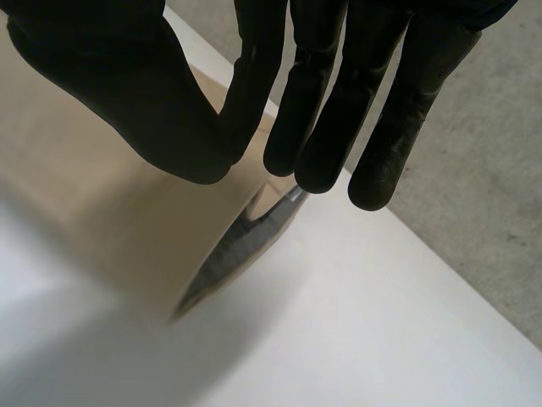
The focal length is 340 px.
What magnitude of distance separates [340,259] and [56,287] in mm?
270

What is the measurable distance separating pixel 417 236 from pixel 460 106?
23.9 centimetres

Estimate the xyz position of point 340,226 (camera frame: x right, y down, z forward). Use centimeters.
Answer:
(9.3, 3.3, 42.8)

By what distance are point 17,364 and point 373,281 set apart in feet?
1.061

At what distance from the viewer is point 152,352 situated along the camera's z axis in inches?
6.68

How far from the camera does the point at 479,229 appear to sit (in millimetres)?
571

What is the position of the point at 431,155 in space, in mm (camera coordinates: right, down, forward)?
(290, -80, 588)

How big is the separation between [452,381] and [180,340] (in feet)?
0.922

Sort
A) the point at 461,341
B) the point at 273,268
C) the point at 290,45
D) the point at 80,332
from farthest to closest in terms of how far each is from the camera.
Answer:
the point at 290,45, the point at 461,341, the point at 273,268, the point at 80,332

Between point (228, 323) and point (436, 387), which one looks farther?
point (436, 387)

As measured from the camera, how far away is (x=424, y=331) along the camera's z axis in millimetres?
359

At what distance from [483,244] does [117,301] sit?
23.70 inches

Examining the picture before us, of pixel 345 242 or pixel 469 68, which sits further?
pixel 469 68

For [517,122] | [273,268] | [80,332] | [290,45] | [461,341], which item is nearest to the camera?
[80,332]

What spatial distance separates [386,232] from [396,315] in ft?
0.654

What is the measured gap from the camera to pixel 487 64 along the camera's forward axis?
52.6 cm

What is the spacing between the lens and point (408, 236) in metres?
0.581

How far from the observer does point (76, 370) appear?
14.4cm

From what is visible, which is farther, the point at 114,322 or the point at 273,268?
the point at 273,268

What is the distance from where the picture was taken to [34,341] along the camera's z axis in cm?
14.3

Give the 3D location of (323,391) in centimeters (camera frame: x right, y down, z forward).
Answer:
(3.6, 12.5, 21.7)

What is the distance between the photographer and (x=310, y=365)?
0.227 m

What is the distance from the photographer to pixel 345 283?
33.0 centimetres
